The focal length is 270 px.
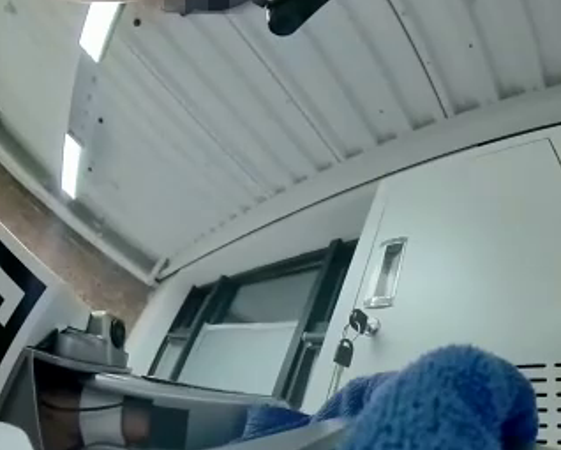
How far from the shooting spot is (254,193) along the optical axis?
2.39 m

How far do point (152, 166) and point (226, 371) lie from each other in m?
2.00

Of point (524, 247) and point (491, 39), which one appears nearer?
point (524, 247)

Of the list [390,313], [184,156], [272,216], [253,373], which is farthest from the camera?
[184,156]

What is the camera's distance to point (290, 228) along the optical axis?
2.01m

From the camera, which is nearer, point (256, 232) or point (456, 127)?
point (456, 127)

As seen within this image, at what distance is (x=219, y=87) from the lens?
1785mm

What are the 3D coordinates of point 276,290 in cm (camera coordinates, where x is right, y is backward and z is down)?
(-5.4, -238.6, 56.8)

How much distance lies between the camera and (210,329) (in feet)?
8.81

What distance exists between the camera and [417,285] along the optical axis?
0.25m

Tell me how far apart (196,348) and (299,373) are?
1.74 metres

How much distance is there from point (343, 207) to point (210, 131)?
3.830ft

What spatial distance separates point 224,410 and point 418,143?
1.45 m

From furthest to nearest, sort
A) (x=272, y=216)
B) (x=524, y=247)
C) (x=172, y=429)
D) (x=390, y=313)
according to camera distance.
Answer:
(x=272, y=216) > (x=390, y=313) > (x=524, y=247) > (x=172, y=429)

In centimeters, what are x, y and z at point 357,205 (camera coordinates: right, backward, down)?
(44.1, -155.4, -12.4)

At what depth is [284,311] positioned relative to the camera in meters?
2.07

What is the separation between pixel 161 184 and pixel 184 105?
1103 millimetres

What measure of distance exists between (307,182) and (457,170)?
5.443ft

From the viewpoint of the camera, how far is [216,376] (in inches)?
83.10

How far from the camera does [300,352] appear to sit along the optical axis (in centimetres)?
138.5

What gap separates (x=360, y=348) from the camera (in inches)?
9.67

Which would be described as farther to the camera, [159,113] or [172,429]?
[159,113]

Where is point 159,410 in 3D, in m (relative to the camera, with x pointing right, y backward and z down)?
(-0.059, -0.104, 0.075)
